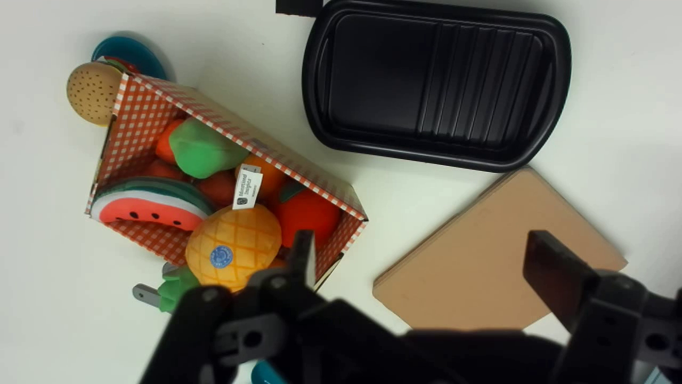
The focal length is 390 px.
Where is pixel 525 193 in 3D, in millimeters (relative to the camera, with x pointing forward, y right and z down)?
(436, 203, -1)

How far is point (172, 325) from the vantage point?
0.096 metres

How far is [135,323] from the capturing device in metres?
0.643

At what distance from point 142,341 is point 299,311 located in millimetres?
685

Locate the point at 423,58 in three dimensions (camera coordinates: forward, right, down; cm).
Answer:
(40.0, 8.3, -13.9)

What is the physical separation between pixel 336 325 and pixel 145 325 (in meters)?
0.664

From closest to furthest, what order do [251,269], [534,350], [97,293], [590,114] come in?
1. [534,350]
2. [251,269]
3. [590,114]
4. [97,293]

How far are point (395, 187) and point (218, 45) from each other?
256 millimetres

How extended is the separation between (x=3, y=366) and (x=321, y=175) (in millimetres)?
800

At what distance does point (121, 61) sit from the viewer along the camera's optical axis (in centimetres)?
43.7

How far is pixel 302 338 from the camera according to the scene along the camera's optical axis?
0.318ft

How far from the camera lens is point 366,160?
18.03 inches

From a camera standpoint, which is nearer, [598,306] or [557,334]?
[598,306]

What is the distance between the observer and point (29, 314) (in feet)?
2.232

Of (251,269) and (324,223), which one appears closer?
(251,269)

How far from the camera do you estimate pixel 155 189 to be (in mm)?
400

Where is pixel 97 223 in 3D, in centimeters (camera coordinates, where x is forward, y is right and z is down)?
(56.6, -35.6, 4.3)

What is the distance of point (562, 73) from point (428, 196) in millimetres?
184

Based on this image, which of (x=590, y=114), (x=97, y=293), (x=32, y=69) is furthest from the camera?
(x=97, y=293)

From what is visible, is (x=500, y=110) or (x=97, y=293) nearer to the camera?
(x=500, y=110)

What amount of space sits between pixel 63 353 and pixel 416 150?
28.99 inches

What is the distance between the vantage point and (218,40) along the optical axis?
1.408 ft

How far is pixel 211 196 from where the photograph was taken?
0.442m
